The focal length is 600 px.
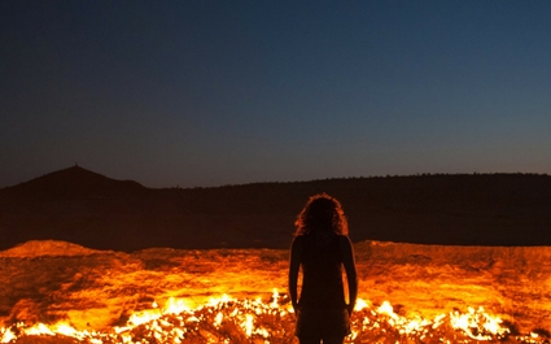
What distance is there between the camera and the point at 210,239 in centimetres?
1033

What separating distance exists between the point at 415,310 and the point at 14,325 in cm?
543

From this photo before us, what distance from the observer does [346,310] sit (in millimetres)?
3585

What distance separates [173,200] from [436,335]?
1093 centimetres

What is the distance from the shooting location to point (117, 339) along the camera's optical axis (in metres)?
8.45

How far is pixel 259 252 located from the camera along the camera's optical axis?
8.67 metres

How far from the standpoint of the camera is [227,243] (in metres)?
9.86

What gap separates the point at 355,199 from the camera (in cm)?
1832

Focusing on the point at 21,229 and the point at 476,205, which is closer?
the point at 21,229

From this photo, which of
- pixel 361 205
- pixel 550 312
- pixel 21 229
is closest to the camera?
pixel 550 312

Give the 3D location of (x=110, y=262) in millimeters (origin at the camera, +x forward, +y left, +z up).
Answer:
(8690, 2331, -1290)

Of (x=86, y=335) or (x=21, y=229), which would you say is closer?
(x=86, y=335)

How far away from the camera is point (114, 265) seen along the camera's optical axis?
866 cm

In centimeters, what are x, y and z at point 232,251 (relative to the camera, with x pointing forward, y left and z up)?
(874, 61, -114)

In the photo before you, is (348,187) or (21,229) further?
(348,187)

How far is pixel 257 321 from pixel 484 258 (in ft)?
10.6

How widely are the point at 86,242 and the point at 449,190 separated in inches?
527

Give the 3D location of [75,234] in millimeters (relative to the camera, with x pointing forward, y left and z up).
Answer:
(11059, 3593, -1124)

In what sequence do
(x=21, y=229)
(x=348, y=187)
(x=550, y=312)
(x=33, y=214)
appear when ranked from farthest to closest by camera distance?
1. (x=348, y=187)
2. (x=33, y=214)
3. (x=21, y=229)
4. (x=550, y=312)

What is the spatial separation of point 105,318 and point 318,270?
5853 mm

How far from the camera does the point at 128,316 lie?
8549 mm

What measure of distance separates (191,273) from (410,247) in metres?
3.12

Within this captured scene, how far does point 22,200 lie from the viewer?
19.6 metres
